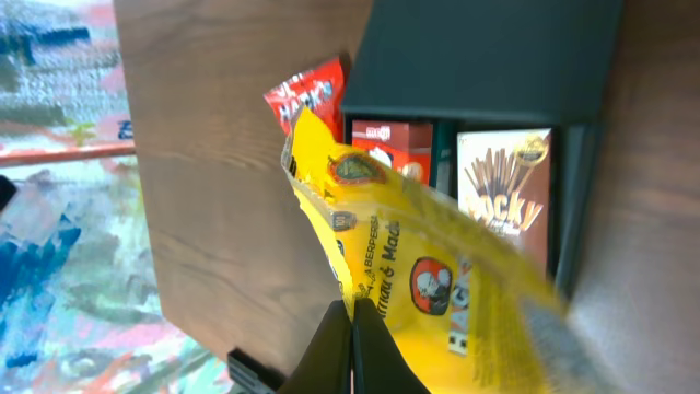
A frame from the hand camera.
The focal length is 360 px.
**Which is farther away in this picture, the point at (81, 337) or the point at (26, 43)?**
It would be the point at (81, 337).

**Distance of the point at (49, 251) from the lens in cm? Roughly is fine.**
That's 96 cm.

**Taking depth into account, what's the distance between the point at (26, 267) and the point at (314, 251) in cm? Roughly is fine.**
Somewhere around 91 cm.

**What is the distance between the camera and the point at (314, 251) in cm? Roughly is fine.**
I'd say 52 cm.

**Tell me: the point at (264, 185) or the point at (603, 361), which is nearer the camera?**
the point at (603, 361)

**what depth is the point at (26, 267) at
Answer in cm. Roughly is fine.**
About 93 cm.

